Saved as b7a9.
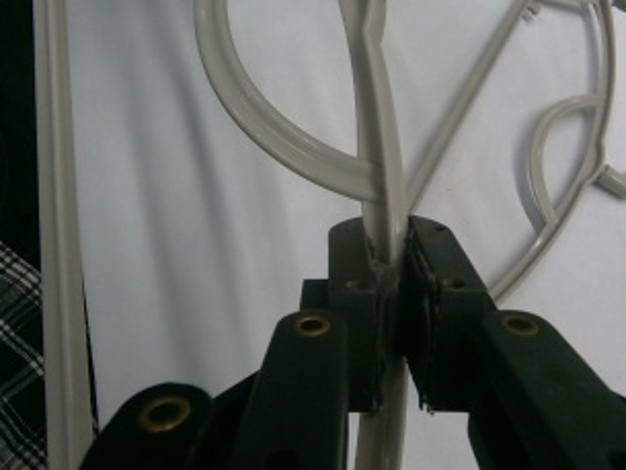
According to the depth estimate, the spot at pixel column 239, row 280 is 9.6 in from the camera.
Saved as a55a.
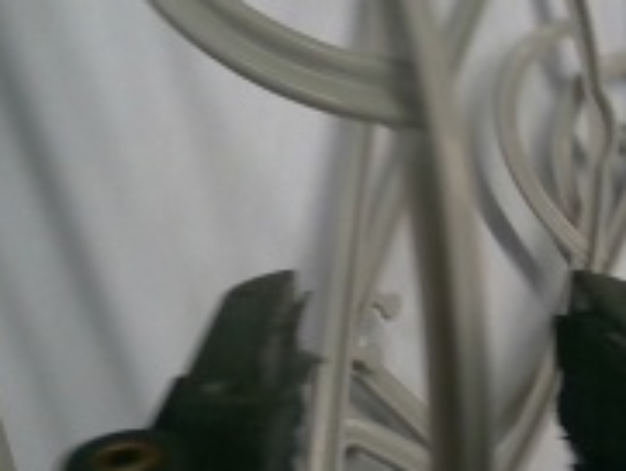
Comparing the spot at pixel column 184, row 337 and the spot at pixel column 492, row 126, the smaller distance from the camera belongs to the spot at pixel column 184, row 337.
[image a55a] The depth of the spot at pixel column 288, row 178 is 11.5 in.
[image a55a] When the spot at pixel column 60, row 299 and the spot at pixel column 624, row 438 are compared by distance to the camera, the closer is the spot at pixel column 624, row 438.
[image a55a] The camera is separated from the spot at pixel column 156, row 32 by 12.3 in.
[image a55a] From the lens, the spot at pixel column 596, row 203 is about 11.9 in away.
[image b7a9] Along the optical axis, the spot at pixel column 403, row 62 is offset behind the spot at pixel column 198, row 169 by 1.7 in.
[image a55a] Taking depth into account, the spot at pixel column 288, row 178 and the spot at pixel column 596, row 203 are 4.9 in apart.
